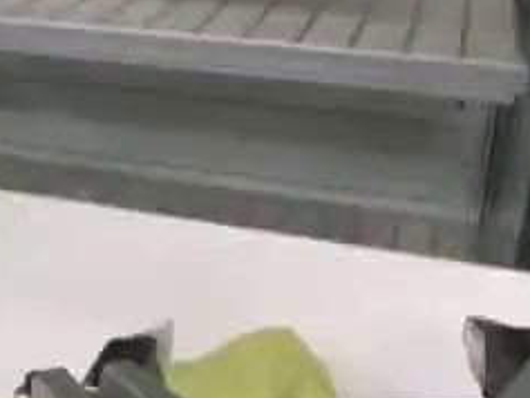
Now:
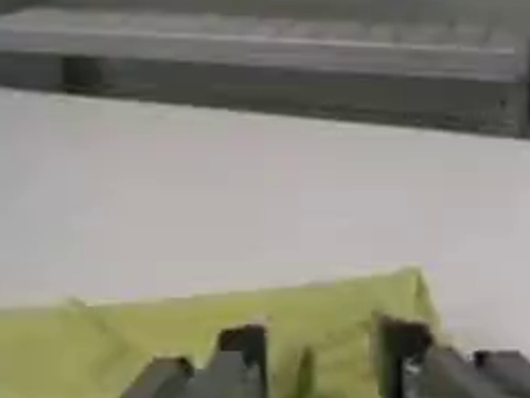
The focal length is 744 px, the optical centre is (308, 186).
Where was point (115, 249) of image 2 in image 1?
out of view
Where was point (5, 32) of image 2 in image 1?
out of view
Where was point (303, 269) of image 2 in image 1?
out of view
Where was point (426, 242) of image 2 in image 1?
out of view
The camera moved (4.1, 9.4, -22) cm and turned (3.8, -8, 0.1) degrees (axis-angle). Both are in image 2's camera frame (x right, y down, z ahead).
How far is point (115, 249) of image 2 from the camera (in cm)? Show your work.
Match in image 1: out of view, so can't triangulate
Estimated depth ~ 38.3 cm
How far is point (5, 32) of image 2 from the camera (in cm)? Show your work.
Match in image 1: out of view, so can't triangulate
Estimated depth ~ 117.5 cm
